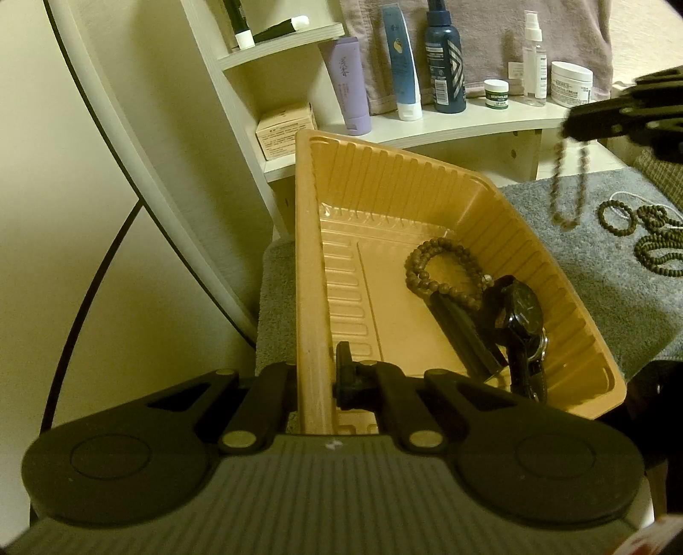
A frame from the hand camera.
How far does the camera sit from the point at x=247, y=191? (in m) Its depth is about 0.433 metres.
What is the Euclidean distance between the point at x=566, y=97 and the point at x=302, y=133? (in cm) 34.8 centimetres
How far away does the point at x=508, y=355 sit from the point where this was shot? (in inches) About 7.6 inches.
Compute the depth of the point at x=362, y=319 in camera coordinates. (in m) It's 0.206 metres away.
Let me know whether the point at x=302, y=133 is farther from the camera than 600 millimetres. no
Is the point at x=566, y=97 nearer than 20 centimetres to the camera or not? no
